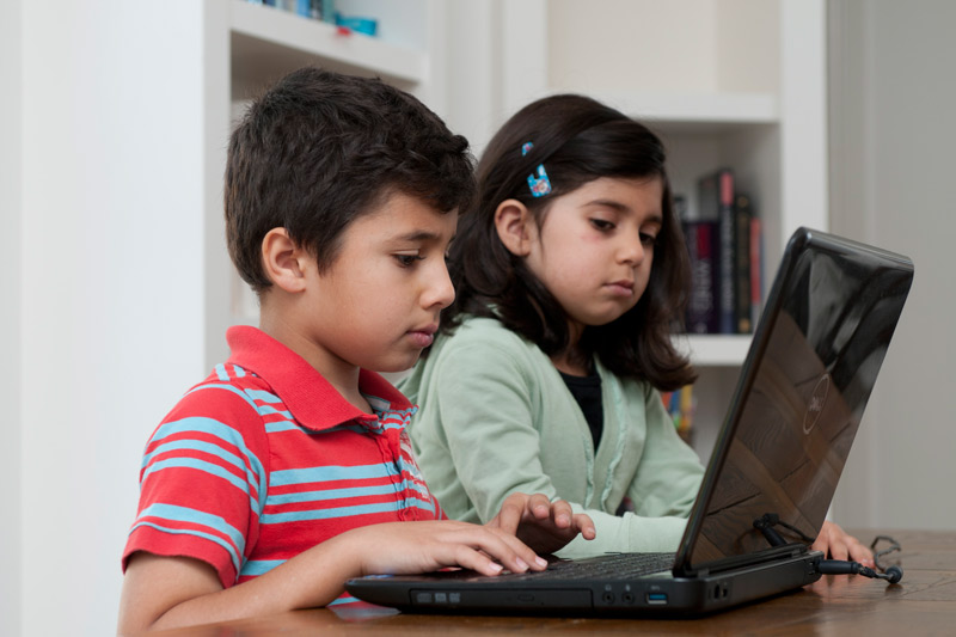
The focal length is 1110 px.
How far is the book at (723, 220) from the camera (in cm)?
230.5
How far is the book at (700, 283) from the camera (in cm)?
231.1
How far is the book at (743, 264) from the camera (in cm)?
229.3
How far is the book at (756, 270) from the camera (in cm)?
229.1
